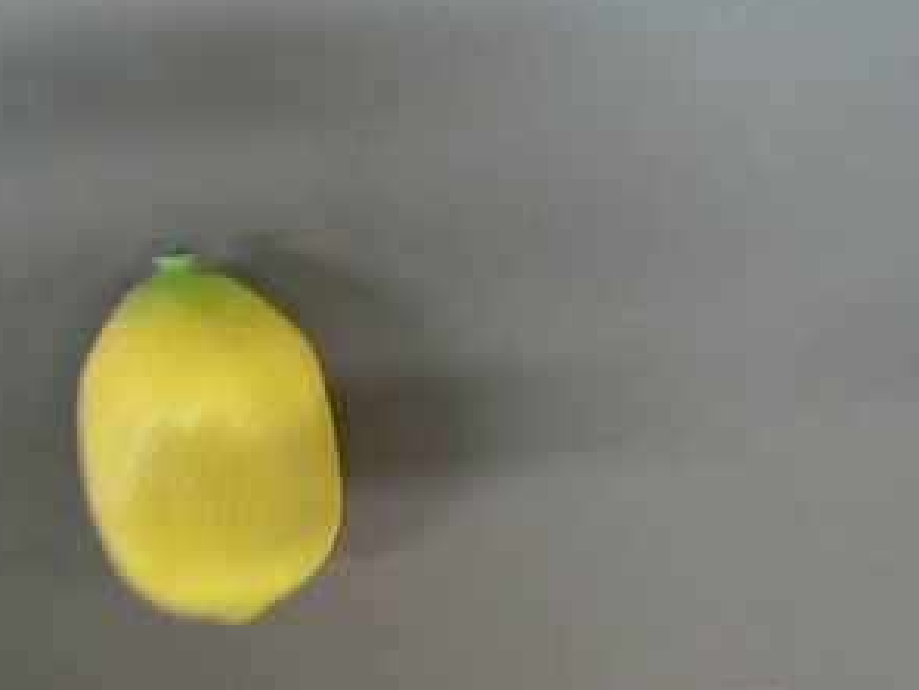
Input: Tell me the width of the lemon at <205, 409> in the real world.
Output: Probably around 0.059 m.
